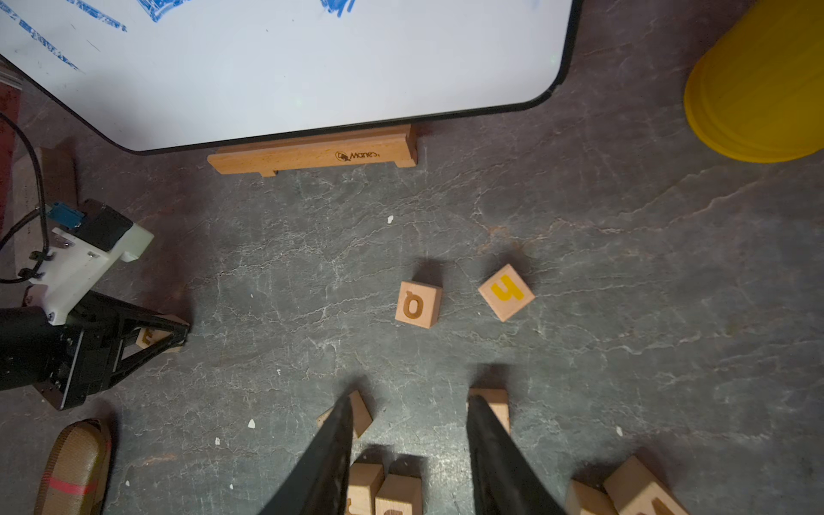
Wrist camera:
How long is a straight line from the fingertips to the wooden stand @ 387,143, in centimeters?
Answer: My estimate: 17.5 centimeters.
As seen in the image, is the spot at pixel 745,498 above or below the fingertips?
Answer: In the image, the spot at pixel 745,498 is below the fingertips.
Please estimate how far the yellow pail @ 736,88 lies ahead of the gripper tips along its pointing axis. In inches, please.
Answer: 5.2 inches along the approach axis.
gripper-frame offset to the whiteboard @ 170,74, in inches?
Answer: You'd move 7.1 inches left, 4.0 inches up and 7.4 inches forward.
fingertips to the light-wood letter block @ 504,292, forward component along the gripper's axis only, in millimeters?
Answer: 114 millimeters in the pointing direction.
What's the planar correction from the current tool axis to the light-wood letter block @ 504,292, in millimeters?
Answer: Go 70 millimeters right and 31 millimeters down.
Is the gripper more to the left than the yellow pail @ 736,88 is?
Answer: Yes
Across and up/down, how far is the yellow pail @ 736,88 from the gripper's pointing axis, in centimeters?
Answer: Go 19.5 centimeters right and 9.2 centimeters up.
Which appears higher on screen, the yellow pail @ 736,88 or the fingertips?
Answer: The yellow pail @ 736,88 is higher in the photo.
